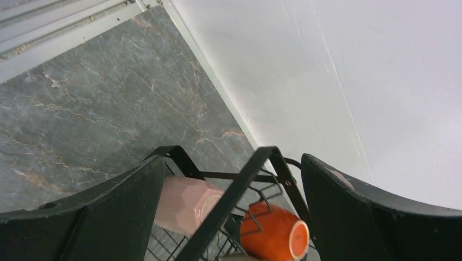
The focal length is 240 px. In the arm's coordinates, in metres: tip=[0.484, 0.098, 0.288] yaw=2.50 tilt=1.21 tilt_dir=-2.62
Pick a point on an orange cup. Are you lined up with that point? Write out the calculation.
Orange cup: pixel (276, 243)
Where the gripper would land if it went straight down: (96, 165)
Error right in the image ≈ 0.100 m
Error up in the image ≈ -0.079 m
Image right, in the arm's axes = (cos(yaw), sin(yaw)) = (cos(2.50), sin(2.50)) = (-0.801, 0.598)
Image up, in the arm's axes = (-sin(yaw), cos(yaw)) = (-0.598, -0.801)
Move = error right × image right + error up × image up = 0.100 × (-0.801, 0.598) + (-0.079) × (-0.598, -0.801) = (-0.033, 0.123) m
Target = tip + move = (0.484, 0.098) + (-0.033, 0.123) = (0.451, 0.221) m
Distance to move = √((-0.033)² + 0.123²) = 0.127 m
Lined up (within 0.02 m)? 0.127 ≥ 0.02, so no
